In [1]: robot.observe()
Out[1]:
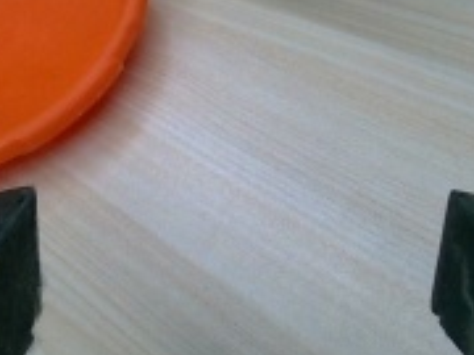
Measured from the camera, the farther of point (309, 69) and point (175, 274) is point (309, 69).
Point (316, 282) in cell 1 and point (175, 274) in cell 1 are 40 mm apart.
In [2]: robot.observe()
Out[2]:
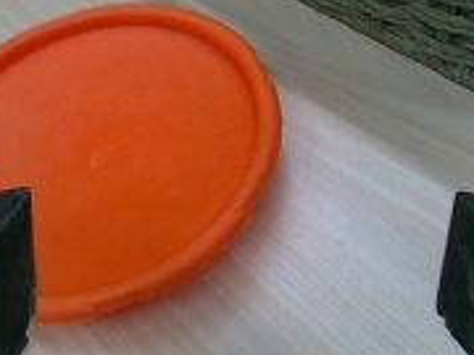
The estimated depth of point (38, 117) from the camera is 236 mm.
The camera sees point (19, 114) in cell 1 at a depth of 199 mm.
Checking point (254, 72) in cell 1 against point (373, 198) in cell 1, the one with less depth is point (373, 198) in cell 1.
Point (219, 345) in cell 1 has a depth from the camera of 150 mm.
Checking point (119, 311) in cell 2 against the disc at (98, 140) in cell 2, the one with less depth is point (119, 311) in cell 2.
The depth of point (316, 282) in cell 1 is 157 mm.
